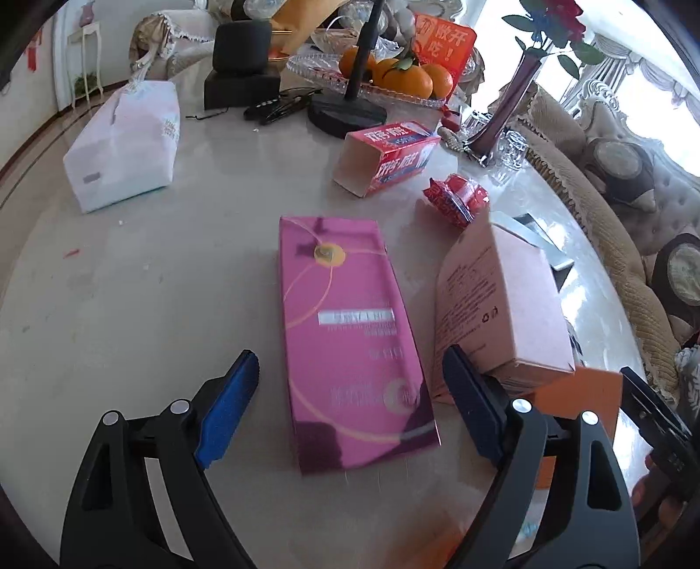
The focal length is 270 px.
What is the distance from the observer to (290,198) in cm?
18.7

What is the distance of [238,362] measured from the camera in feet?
0.329

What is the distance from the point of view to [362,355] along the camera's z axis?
0.341 feet

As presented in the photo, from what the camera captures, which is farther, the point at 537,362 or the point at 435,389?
the point at 435,389

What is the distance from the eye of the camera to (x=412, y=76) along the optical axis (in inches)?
11.23

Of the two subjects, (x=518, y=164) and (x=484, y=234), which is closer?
(x=484, y=234)

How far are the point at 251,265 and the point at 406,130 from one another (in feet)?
0.569

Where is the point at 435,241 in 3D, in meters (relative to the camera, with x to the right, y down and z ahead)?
(0.066, -0.033, 0.198)

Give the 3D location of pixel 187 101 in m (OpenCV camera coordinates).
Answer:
(-0.225, -0.252, 0.257)

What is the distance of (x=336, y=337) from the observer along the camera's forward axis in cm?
10.6

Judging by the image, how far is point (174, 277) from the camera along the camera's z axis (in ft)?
0.425

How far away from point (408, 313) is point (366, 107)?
10.98 inches

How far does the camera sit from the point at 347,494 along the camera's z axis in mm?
92

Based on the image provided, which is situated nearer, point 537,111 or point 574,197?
point 574,197

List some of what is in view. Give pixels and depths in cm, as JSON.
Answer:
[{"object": "desk", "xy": [153, 285], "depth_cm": 12.3}, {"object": "magenta box", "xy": [350, 333], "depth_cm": 10.8}]

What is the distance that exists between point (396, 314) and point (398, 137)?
150 mm

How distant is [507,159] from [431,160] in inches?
8.28

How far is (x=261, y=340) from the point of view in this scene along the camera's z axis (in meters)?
0.125
